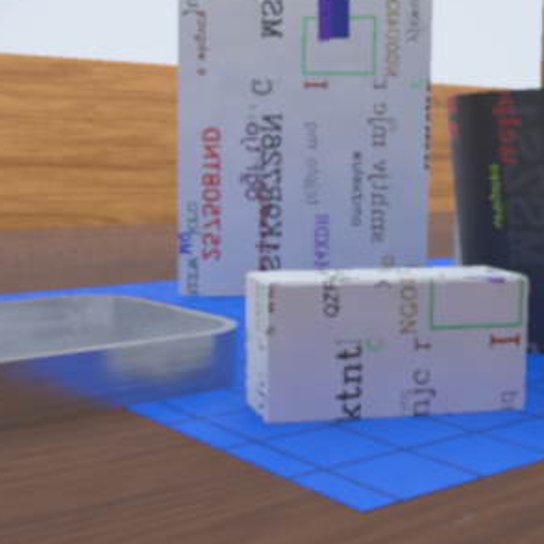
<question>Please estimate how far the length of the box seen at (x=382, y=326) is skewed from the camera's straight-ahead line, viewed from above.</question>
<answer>75°</answer>
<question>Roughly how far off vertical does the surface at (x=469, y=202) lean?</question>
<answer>7°</answer>
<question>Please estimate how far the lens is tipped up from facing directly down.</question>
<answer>83°</answer>
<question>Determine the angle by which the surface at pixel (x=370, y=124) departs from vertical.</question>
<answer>0°</answer>
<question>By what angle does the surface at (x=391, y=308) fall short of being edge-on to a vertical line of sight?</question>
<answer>0°</answer>
